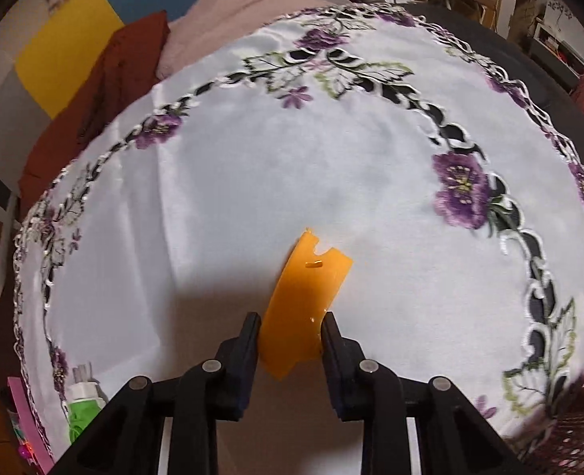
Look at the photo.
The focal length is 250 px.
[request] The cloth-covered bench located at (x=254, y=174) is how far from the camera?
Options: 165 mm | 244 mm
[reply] 165 mm
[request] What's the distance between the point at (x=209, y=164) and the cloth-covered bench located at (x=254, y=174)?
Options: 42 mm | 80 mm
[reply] 42 mm
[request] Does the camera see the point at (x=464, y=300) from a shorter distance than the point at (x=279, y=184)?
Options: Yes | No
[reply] Yes
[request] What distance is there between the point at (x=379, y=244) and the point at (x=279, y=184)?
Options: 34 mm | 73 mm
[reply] 73 mm
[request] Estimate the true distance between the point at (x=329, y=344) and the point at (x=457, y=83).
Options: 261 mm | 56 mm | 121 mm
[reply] 261 mm
